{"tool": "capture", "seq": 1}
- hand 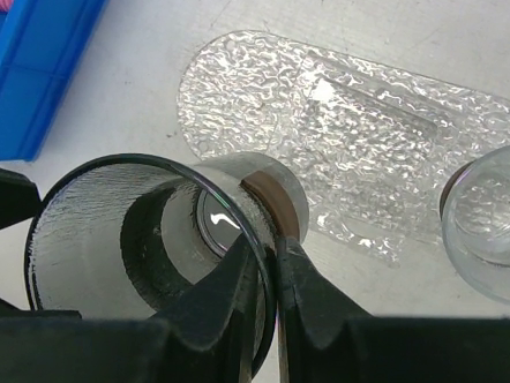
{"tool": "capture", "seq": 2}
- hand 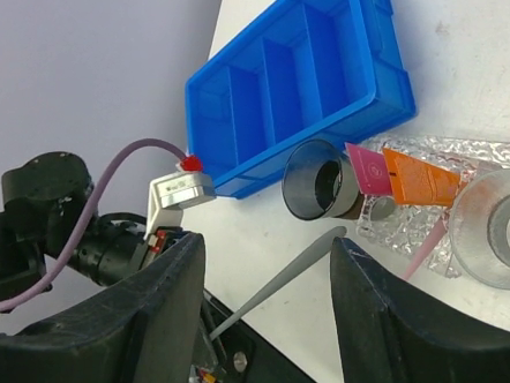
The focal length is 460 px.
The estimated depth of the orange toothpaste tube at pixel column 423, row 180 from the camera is 13.5 in.
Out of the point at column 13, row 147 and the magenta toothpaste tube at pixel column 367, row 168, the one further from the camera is the point at column 13, row 147.
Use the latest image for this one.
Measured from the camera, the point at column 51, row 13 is 29.4 in away.
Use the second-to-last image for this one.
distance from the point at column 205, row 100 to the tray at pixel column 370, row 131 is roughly 5.3 in
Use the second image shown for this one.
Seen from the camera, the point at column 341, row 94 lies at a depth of 22.0 in.
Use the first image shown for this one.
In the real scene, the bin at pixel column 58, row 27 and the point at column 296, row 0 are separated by 7.4 in, point to point.
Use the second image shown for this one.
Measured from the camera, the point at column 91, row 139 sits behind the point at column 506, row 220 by 18.8 in.
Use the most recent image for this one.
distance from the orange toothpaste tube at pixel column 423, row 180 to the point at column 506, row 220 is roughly 3.3 in
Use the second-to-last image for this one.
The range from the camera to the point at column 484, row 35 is 12.4 in.
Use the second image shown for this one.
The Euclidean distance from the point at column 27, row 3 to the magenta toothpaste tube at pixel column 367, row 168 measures 25.2 in.
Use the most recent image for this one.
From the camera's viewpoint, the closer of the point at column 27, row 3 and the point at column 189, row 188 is the point at column 189, row 188.
